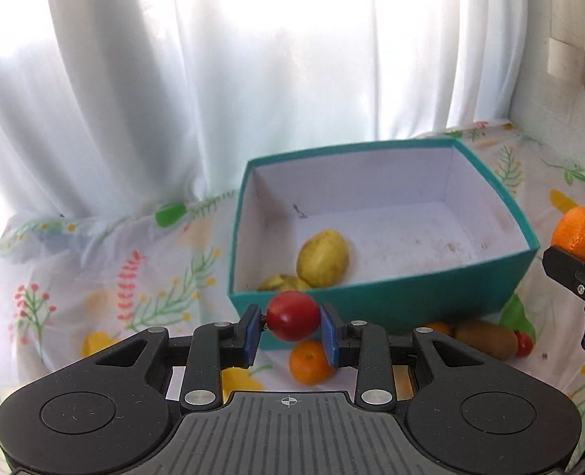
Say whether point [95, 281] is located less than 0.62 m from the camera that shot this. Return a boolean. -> true
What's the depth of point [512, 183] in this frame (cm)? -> 42.4 cm
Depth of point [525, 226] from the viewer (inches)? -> 9.1 in
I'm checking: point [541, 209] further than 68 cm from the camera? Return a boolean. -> false
